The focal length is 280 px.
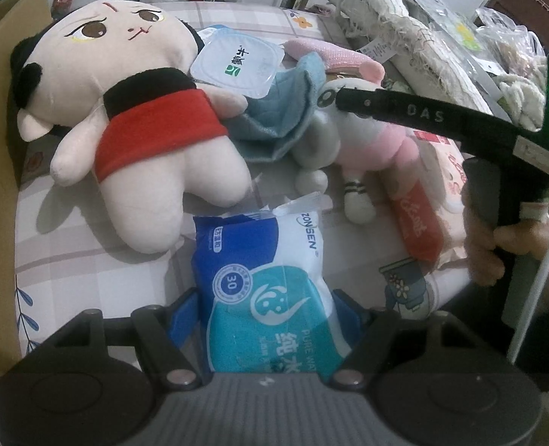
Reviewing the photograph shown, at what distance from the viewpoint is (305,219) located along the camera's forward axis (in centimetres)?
13.7

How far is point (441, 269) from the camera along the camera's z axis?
25.1 centimetres

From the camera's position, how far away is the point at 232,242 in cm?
13.2

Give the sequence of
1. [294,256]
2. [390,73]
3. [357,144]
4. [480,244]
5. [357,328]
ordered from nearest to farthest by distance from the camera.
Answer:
[357,328] → [294,256] → [480,244] → [357,144] → [390,73]

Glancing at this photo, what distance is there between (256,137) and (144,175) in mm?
102

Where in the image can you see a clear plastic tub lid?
(238, 64)

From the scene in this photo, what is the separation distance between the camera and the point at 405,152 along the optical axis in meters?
0.246

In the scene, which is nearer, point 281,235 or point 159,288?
point 281,235

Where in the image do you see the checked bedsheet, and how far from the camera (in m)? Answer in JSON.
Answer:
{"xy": [73, 266], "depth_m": 0.159}

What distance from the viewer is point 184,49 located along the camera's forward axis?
16.9cm

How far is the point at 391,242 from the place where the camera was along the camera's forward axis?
0.811 feet

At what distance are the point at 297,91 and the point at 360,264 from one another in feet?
0.490

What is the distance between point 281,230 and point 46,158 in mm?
216

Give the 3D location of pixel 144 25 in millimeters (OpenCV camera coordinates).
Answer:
(-88, -137, 143)

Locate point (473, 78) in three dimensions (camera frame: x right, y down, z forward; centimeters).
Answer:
(29.7, -21.6, 30.1)

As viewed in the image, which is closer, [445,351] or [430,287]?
[445,351]

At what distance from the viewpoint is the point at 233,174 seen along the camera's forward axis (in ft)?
0.629

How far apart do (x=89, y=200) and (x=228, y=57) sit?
0.518 ft

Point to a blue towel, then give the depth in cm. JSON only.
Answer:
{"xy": [274, 118], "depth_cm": 21.3}

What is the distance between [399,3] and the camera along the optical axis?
325 millimetres

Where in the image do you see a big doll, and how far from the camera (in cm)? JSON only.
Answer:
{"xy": [130, 121], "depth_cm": 14.2}
